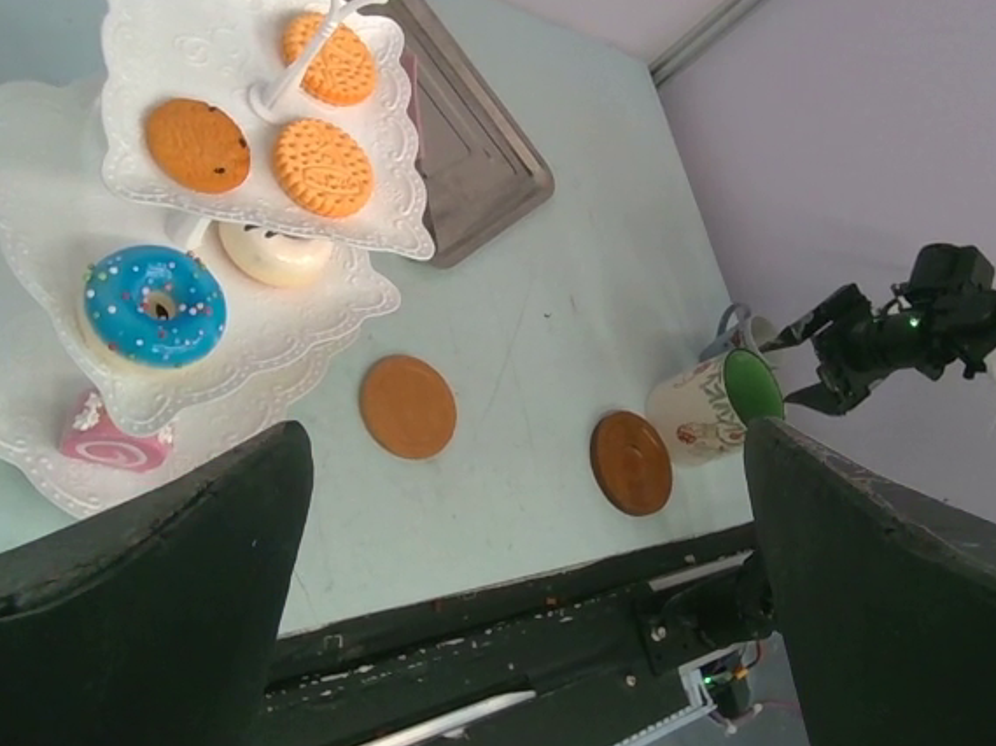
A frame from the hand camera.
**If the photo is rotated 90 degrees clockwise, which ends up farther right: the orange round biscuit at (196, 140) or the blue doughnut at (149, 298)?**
The orange round biscuit.

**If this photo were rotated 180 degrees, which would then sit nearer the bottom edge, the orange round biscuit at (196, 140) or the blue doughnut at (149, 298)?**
The orange round biscuit.

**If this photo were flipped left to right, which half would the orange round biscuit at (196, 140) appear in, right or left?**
Right.

